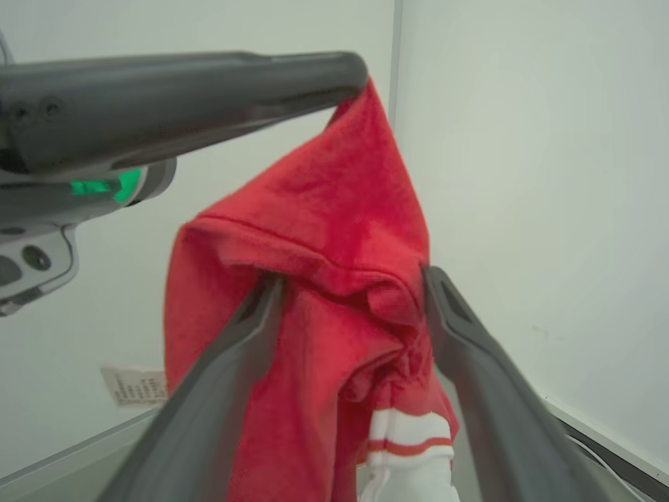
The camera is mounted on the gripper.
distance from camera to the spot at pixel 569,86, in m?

roughly 0.473 meters

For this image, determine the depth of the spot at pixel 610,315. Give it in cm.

roughly 49.4 centimeters

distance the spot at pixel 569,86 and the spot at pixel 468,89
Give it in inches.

roughly 6.5 inches

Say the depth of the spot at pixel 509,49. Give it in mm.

roughly 526 millimeters

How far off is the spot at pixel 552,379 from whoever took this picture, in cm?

roughly 58.7 centimeters

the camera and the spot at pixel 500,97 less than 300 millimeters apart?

no

